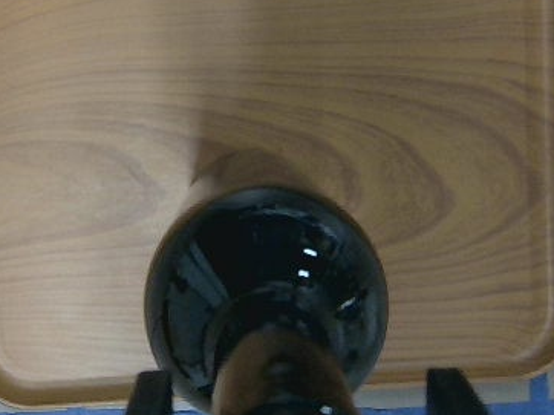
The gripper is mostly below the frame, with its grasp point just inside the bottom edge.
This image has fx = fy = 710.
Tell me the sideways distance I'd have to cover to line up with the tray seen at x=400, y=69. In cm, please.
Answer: Close to 6.4 centimeters to the right.
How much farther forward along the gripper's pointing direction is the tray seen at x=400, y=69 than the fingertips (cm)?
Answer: 20.3 centimeters or so.
